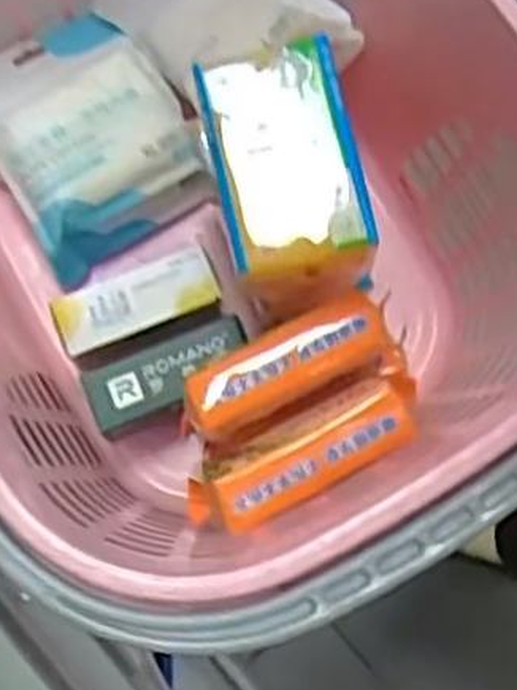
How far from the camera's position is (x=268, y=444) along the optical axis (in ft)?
1.635

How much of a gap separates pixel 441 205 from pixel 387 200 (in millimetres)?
85

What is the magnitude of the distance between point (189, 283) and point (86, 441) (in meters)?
0.114

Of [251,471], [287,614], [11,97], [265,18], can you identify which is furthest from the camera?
[11,97]

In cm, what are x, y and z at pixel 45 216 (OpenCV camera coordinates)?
(-12.8, -7.7, 57.8)

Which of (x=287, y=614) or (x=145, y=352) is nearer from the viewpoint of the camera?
(x=287, y=614)

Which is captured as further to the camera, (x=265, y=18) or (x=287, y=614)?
(x=265, y=18)

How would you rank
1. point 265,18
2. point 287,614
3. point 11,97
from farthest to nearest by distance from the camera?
1. point 11,97
2. point 265,18
3. point 287,614

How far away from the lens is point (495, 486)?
1.253 ft

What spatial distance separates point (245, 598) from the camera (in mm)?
373

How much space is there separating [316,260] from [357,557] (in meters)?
0.143

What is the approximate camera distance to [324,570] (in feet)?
1.233

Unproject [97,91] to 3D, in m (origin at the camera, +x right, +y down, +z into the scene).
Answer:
(-0.099, -0.157, 0.592)

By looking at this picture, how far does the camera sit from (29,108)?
589 millimetres

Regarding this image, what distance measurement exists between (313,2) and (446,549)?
303 mm

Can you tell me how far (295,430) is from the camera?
1.647 feet

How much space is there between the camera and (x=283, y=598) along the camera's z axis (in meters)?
0.374

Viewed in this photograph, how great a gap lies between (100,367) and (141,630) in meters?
0.219

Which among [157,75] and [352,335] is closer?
[352,335]

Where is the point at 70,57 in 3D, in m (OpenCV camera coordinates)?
(-0.123, -0.187, 0.623)

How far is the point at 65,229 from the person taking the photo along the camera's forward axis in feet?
1.904

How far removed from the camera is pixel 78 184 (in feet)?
1.887

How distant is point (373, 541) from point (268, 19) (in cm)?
30.2
